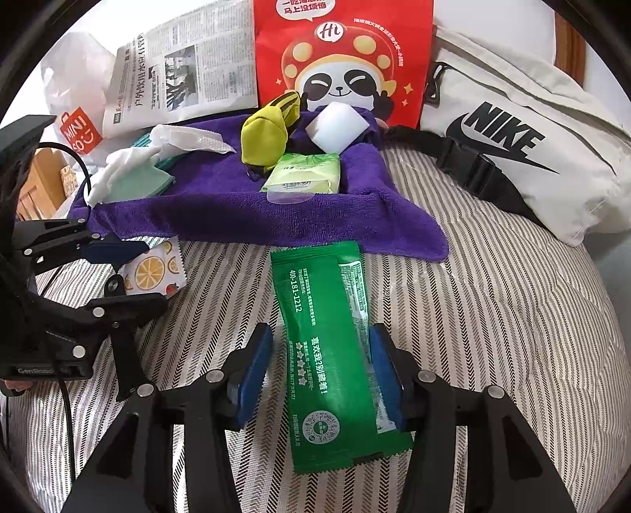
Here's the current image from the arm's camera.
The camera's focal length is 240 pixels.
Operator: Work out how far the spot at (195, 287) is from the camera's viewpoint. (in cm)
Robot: Approx. 14.3 cm
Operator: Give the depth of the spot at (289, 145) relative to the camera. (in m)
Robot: Approx. 0.213 m
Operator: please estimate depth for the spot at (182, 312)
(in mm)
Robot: Approx. 132 mm
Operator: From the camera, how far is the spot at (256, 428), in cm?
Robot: Approx. 9.3 cm
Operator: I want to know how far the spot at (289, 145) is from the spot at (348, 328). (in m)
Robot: Approx. 0.182 m
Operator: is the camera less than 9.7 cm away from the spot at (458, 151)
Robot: No
